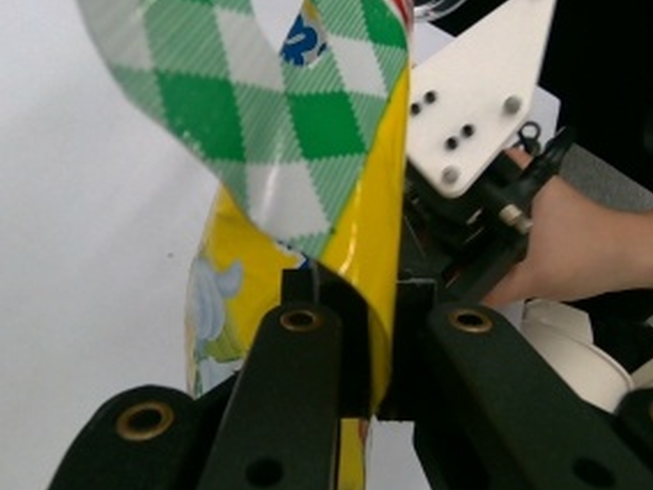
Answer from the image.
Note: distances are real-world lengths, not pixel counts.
Going straight from the spot at pixel (175, 148) to the spot at pixel (608, 274) covers 26.5 cm.
The actual distance between the spot at pixel (104, 249) and the spot at pixel (541, 49) is close to 23.3 cm.
The distance from the camera to the spot at pixel (104, 249) is 27.4 cm.
Looking at the spot at pixel (33, 431) and the spot at pixel (175, 148), the one further back is the spot at pixel (175, 148).
The distance of the spot at pixel (86, 417) from the spot at pixel (33, 431) is about 2.2 cm.
The depth of the spot at pixel (86, 417) is 23.0 cm.
